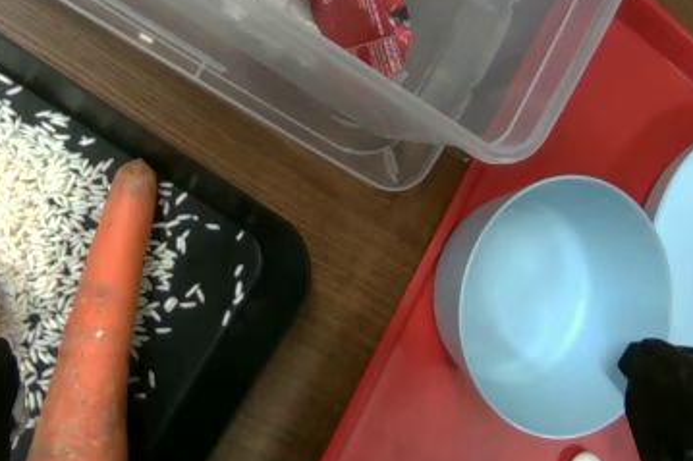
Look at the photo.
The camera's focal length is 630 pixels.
The side-to-side move that centers the gripper on the red wrapper at [360, 12] is 1.3 centimeters to the right.
The separation between the fingertips and the red serving tray at [419, 444] measures 24.5 centimeters.
The along-axis distance from the fingertips to the red wrapper at [360, 12] works out to 17.9 centimeters.
